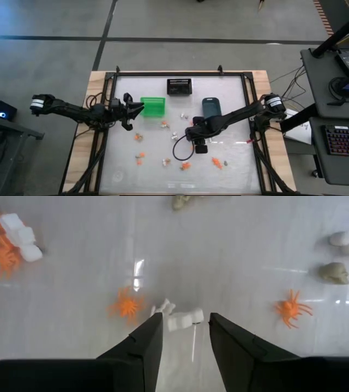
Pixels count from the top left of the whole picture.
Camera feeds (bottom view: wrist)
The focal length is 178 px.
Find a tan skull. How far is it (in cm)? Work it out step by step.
Location: (333, 273)
Endpoints: (333, 262), (333, 283)
Size in pixels = 283 - 262 = 21 px
Actual size: about 1.9 cm
Distance = focal length * actual size / size in pixels = 178 * 1.9 / 21 = 16.1 cm
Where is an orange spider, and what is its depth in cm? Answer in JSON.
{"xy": [127, 305], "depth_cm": 15.4}
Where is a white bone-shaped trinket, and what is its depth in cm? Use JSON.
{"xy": [165, 307], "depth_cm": 15.2}
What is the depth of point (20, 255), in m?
0.143
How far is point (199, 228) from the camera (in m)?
0.153
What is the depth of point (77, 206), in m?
0.146
